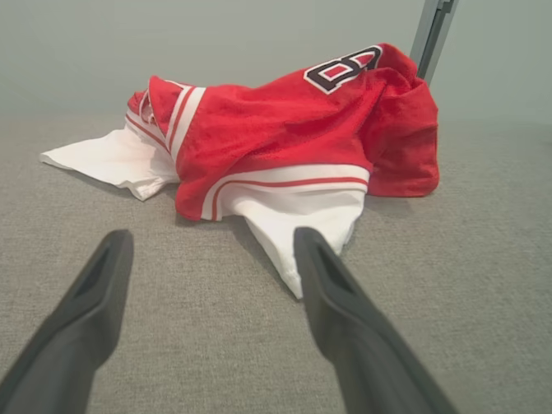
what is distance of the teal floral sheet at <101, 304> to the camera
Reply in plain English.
The camera can't see the teal floral sheet from here.
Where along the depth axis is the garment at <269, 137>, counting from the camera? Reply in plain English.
The depth is 261 mm.
